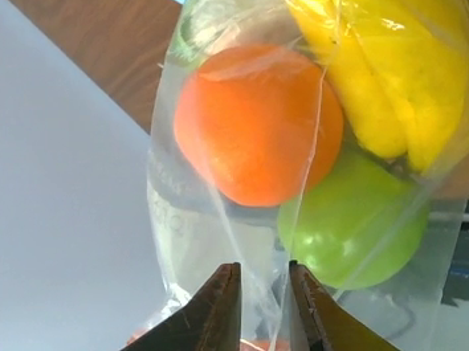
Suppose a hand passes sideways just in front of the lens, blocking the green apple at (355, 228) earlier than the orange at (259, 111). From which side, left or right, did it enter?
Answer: Right
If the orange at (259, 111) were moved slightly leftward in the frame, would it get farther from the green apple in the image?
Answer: Yes
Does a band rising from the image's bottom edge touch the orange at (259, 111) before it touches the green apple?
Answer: No
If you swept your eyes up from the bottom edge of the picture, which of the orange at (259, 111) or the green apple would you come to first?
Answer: The green apple
